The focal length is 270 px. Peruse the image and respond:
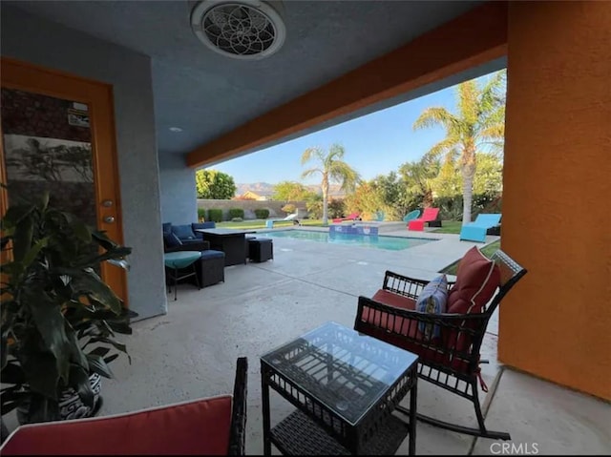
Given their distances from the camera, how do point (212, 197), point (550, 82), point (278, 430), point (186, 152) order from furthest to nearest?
point (212, 197)
point (186, 152)
point (550, 82)
point (278, 430)

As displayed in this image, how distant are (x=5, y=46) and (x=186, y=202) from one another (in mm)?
5685

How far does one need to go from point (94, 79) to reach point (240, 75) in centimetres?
135

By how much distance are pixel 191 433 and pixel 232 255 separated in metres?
4.11

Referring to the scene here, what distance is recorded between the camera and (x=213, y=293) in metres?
3.17

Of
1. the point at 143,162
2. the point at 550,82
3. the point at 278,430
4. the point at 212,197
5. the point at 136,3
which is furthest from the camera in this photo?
the point at 212,197

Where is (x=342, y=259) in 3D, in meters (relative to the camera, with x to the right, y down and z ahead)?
(0.68, 0.58, 4.98)

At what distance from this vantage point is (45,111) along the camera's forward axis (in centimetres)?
207

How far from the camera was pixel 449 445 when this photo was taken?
2.16 ft

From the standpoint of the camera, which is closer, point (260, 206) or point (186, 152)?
point (186, 152)

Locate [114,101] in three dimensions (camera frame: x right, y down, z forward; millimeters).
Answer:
(-1630, -1081, 2285)

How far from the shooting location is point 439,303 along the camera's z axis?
1.38m

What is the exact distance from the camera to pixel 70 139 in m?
2.17

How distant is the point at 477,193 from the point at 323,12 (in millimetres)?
11889

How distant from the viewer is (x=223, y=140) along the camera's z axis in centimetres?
547

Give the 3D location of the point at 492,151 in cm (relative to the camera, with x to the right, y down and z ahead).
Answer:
(588, -244, 845)

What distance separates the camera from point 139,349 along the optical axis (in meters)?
1.96

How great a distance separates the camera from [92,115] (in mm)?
2232

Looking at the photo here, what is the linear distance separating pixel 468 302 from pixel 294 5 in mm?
2182

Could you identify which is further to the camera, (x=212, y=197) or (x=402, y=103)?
(x=212, y=197)

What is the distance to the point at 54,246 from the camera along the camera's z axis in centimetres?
106

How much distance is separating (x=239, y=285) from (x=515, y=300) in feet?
9.25

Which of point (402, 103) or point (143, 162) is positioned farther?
point (402, 103)
